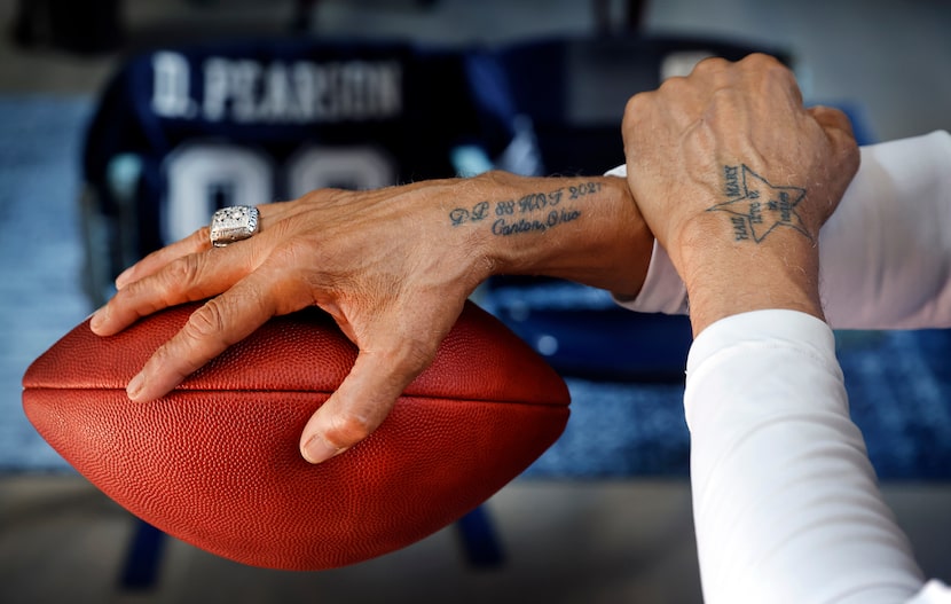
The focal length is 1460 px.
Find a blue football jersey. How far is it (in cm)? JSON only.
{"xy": [273, 132], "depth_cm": 150.6}
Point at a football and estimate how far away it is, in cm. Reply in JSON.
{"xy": [257, 431], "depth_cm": 74.5}
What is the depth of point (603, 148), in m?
1.589
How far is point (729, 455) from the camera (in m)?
0.681
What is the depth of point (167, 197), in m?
1.493
